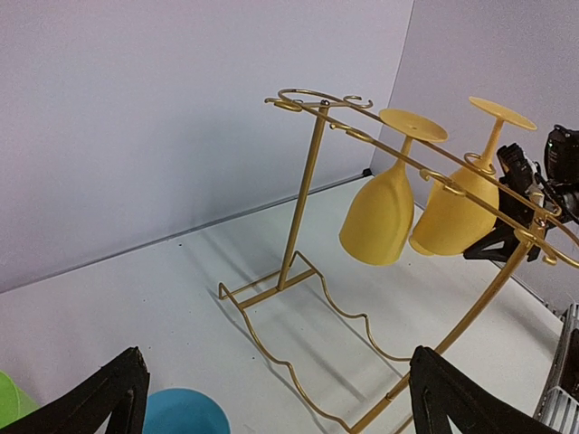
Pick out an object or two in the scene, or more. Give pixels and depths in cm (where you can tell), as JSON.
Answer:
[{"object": "rack", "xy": [308, 181], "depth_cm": 35.5}, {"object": "blue glass", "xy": [185, 411]}]

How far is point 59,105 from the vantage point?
0.344 metres

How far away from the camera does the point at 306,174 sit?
1.149 feet

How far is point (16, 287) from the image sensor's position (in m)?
0.422

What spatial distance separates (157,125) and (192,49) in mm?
137

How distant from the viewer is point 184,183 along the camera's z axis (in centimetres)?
56.8

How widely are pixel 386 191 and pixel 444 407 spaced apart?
0.273m

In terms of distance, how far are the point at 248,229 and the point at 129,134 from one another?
30.7 centimetres

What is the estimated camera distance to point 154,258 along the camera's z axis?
1.754 ft

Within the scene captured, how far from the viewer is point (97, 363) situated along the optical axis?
0.352m

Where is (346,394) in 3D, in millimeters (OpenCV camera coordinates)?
(93, 258, 377)

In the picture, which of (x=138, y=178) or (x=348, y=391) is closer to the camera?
(x=348, y=391)

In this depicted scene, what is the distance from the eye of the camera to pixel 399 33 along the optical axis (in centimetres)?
69.1

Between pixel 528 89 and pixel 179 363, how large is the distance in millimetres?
877

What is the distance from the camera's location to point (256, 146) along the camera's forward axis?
0.627 metres

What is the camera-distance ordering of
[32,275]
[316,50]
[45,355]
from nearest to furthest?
[45,355] → [32,275] → [316,50]

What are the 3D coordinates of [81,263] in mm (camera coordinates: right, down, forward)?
(-384, 99, 504)

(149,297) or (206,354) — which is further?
(149,297)
